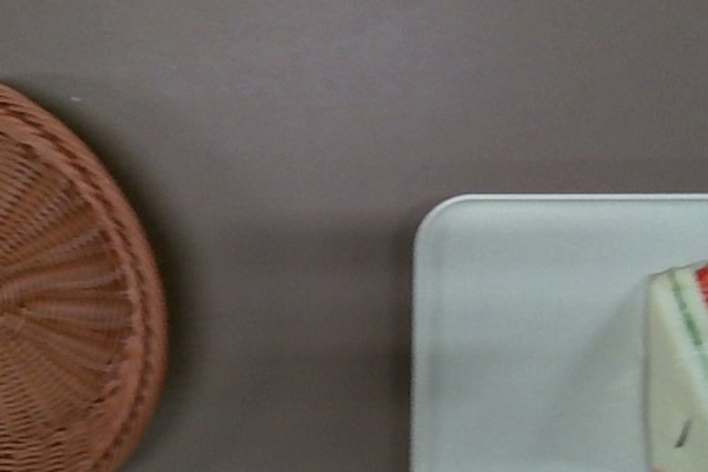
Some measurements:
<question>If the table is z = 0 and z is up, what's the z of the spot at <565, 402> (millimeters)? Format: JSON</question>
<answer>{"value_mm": 0}</answer>
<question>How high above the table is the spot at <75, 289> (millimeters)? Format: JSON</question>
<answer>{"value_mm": 16}</answer>
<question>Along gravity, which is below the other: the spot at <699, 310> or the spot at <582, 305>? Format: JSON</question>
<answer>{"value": "spot at <582, 305>"}</answer>
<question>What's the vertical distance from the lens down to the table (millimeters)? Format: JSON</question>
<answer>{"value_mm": 416}</answer>
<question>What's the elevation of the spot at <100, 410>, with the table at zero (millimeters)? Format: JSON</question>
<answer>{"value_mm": 25}</answer>
